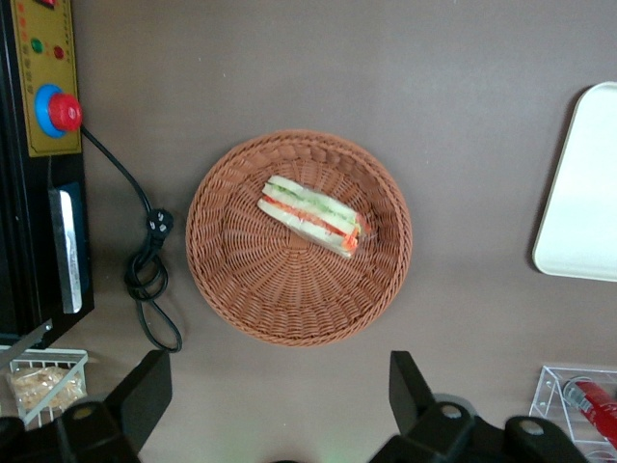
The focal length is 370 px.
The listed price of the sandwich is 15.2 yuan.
The spot at pixel (x=384, y=42) is less than 7.6 inches from camera, true? Write 1 for yes and 0 for no. 0
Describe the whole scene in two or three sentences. A round wicker basket holding a wrapped sandwich sits in the middle of a grey surface. To the left are a black machine with a yellow control panel and a black cable, with a white wire basket holding a packaged item below. On the right are a pale tray and a clear container with a red can, and black gripper parts show along the bottom edge.
farther from camera: the sandwich at pixel (x=312, y=215) than the cream rectangular tray at pixel (x=583, y=203)? Write 1 for yes and 0 for no. 0
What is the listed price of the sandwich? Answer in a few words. 15.2 yuan
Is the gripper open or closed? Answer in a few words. It is open.
Depth-wise, the spot at pixel (x=228, y=312) or the red button at pixel (x=59, y=112): which comes first? Use a full sentence. Looking at the spot at pixel (x=228, y=312) and the red button at pixel (x=59, y=112), what sits nearer the lens is the red button at pixel (x=59, y=112).
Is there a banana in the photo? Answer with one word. No
